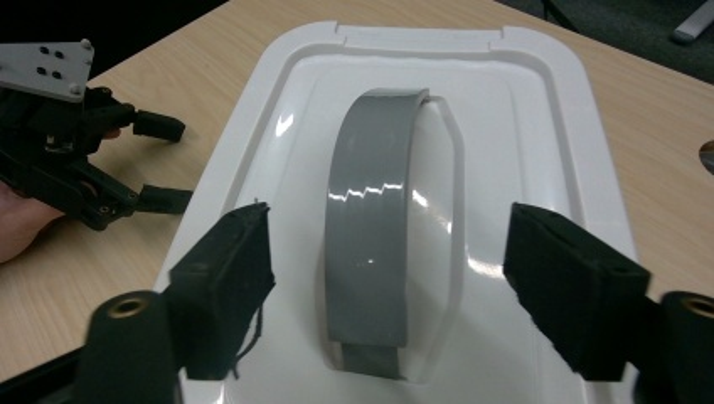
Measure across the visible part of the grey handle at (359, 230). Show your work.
Actual size ≈ 2.4 cm
Opposite edges: (326, 228), (406, 234)
Size in pixels = √((406 − 326)² + (234 − 228)²) = 80 px
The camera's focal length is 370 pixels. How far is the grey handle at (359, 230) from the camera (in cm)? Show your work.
Distance from the camera = focal length × actual size / size in pixels = 370 × 2.4 / 80 = 11.1 cm
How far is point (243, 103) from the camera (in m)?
0.189
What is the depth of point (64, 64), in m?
0.226
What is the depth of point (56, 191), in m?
0.242
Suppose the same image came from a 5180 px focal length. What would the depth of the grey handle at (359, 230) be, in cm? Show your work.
Distance from the camera = focal length × actual size / size in pixels = 5180 × 2.4 / 80 = 155.4 cm
